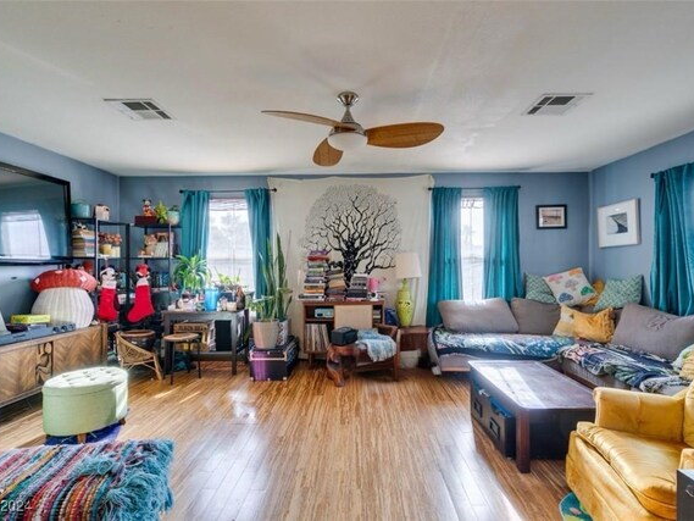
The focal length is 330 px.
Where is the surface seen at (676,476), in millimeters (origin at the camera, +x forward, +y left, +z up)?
(1199, -1229, -804)

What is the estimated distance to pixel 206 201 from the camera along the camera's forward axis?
4390 millimetres

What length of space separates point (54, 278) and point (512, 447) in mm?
4209

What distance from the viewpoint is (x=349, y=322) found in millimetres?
3834

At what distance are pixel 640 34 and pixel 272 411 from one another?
3.46 metres

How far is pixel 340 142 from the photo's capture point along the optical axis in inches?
82.2

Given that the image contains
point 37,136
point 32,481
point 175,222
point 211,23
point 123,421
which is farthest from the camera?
point 175,222

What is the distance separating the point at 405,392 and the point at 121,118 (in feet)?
11.4

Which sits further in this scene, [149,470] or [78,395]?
[78,395]

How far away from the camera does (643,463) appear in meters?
1.38

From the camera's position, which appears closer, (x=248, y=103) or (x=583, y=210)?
(x=248, y=103)

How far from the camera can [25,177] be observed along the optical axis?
3.15 m

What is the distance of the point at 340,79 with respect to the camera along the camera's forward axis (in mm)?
2087

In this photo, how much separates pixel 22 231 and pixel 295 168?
2.74m

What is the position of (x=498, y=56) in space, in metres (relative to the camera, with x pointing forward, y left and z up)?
(1.85, -0.86, 1.16)

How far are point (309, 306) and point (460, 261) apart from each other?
2042 mm

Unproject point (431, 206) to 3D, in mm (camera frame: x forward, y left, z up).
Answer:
(4300, -1114, 706)

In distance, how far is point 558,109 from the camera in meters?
2.51

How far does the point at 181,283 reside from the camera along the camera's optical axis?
435 centimetres

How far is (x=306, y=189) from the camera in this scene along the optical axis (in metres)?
4.40

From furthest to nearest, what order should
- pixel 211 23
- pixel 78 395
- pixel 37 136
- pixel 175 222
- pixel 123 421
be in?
1. pixel 175 222
2. pixel 37 136
3. pixel 123 421
4. pixel 78 395
5. pixel 211 23

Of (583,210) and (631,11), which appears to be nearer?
(631,11)

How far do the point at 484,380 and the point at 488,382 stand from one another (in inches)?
2.2
